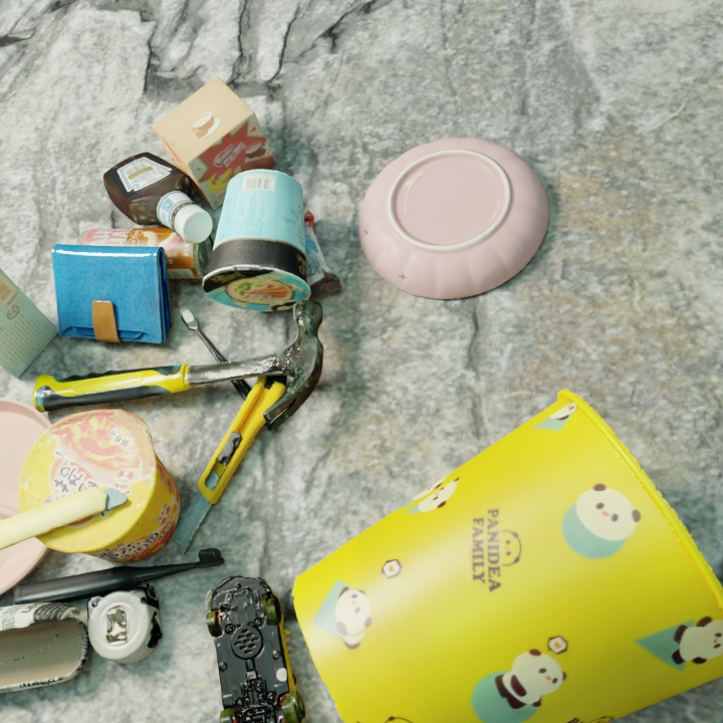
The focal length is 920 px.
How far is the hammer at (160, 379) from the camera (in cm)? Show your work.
Edge pixels: (33, 405), (321, 325)
Physical span across the view ≈ 30.5 cm
Span in the image = sqrt((321 - 33)^2 + (405 - 325)^2) = 299 px
Distance from the camera = focal length * physical span / span in the image = 920 * 30.5 / 299 = 93.8 cm
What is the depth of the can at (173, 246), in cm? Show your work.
Edge pixels: (82, 233), (205, 265)
Physical span across the view ≈ 14.1 cm
Span in the image = sqrt((205 - 82)^2 + (265 - 233)^2) = 127 px
Distance from the camera = focal length * physical span / span in the image = 920 * 14.1 / 127 = 102.1 cm
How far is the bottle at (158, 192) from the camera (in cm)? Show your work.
Edge pixels: (107, 170), (210, 236)
Physical span across the view ≈ 13.4 cm
Span in the image = sqrt((210 - 107)^2 + (236 - 170)^2) = 122 px
Distance from the camera = focal length * physical span / span in the image = 920 * 13.4 / 122 = 101.0 cm
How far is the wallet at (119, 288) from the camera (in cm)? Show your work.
Edge pixels: (55, 293), (169, 294)
Physical span across the view ≈ 12.3 cm
Span in the image = sqrt((169 - 55)^2 + (294 - 293)^2) = 114 px
Distance from the camera = focal length * physical span / span in the image = 920 * 12.3 / 114 = 99.3 cm
